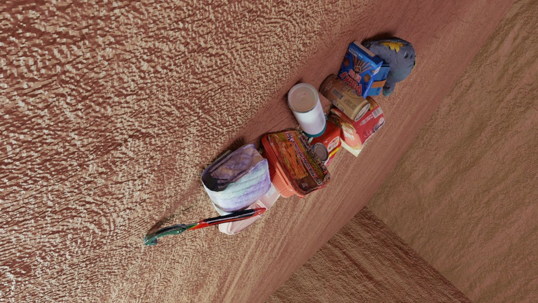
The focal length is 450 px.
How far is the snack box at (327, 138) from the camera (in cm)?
126.6
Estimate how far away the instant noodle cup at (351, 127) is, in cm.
125.8
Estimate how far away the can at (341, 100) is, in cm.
106.7
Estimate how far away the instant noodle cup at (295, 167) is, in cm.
105.5
